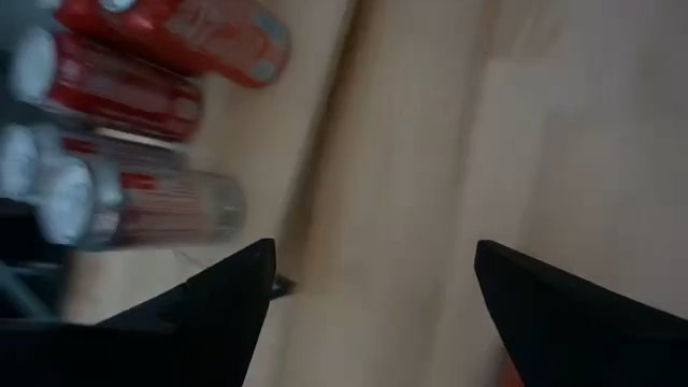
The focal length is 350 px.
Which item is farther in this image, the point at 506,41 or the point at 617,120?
the point at 506,41

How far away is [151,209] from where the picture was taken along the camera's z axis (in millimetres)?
228

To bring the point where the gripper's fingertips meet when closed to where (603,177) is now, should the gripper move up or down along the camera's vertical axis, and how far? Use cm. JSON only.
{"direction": "up", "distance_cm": 3.2}

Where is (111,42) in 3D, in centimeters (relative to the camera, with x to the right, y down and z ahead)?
(-18.0, -11.8, 26.4)

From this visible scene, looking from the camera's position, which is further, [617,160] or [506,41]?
[506,41]

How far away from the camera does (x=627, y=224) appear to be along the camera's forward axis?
0.735ft

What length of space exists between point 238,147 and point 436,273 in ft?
0.68

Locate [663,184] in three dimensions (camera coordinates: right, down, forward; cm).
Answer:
(20.0, -0.8, 21.7)

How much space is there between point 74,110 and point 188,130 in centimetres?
9.3

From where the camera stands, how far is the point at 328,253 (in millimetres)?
321

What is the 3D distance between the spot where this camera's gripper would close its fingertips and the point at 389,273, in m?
0.19

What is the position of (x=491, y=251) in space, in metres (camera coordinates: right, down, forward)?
(0.040, 0.015, 0.096)

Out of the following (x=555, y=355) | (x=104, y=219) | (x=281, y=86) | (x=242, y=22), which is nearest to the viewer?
(x=555, y=355)

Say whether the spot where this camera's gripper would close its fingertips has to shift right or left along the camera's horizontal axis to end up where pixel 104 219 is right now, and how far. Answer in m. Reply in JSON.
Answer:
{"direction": "left", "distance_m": 0.159}

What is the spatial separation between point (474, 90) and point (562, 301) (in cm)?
23.6

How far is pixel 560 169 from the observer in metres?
0.24

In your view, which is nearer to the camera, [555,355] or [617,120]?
[555,355]

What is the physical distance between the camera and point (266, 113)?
30.8 centimetres

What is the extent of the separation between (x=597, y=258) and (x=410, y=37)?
223 mm

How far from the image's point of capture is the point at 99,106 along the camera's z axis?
26.2 centimetres

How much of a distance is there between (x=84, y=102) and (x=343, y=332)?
10.81 inches

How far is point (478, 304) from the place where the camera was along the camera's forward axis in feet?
0.85

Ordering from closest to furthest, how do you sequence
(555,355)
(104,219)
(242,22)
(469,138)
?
1. (555,355)
2. (104,219)
3. (242,22)
4. (469,138)

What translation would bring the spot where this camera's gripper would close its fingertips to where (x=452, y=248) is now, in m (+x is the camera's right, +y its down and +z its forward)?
(0.073, 0.022, 0.163)

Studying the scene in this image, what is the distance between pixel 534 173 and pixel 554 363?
207 mm

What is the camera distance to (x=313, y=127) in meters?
0.29

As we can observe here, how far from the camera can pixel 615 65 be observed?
232 mm
